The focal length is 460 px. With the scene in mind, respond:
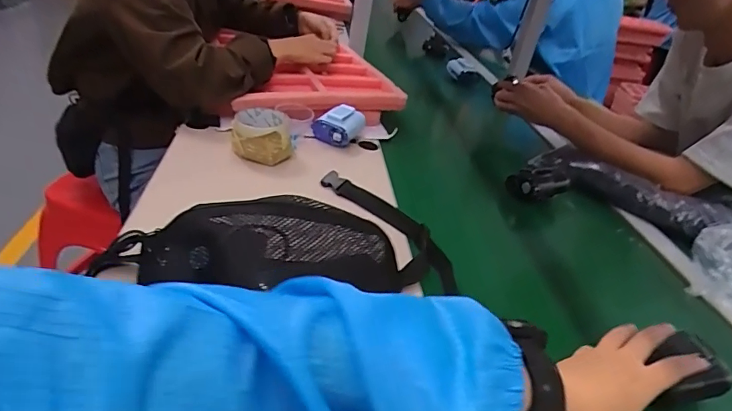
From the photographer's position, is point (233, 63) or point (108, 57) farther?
point (108, 57)

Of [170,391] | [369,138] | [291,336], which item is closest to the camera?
[170,391]

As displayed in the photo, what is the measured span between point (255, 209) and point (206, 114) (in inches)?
19.71

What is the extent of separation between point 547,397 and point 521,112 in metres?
0.80

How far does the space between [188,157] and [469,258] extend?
1.871 feet

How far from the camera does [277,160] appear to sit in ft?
2.43

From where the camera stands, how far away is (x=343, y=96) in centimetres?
87.0

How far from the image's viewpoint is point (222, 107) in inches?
33.62

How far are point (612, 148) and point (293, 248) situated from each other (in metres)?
0.73

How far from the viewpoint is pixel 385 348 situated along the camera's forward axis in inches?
11.28

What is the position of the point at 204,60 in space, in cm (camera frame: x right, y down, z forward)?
(-27.0, -24.2, 77.0)

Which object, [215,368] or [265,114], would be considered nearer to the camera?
[215,368]

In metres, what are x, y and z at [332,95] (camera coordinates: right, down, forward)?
(-0.061, -0.204, 0.857)

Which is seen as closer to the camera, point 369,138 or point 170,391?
point 170,391

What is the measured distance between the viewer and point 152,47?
777 mm

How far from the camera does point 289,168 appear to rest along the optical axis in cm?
75.6

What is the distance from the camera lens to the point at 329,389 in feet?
0.94

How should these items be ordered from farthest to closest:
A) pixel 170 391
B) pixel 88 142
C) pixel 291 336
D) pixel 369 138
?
pixel 88 142, pixel 369 138, pixel 291 336, pixel 170 391

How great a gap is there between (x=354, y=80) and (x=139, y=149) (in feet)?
1.54

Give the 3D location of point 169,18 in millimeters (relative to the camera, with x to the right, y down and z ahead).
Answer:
(-340, -325, 802)

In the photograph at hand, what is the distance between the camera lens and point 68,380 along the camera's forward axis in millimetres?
191

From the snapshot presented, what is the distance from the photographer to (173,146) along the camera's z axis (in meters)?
0.79

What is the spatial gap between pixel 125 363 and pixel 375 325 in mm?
142
